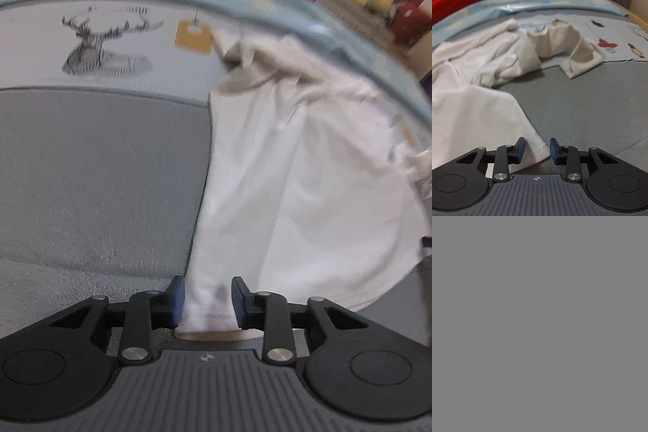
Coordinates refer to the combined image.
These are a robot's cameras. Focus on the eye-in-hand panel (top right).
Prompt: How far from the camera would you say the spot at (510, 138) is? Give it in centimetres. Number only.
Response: 16.1

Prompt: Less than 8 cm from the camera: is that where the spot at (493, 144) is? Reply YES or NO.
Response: NO

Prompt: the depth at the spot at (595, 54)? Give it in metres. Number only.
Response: 0.256

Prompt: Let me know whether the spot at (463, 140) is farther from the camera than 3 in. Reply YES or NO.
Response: YES

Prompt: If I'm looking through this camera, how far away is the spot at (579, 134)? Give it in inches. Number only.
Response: 7.7

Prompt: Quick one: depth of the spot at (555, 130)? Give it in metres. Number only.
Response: 0.201

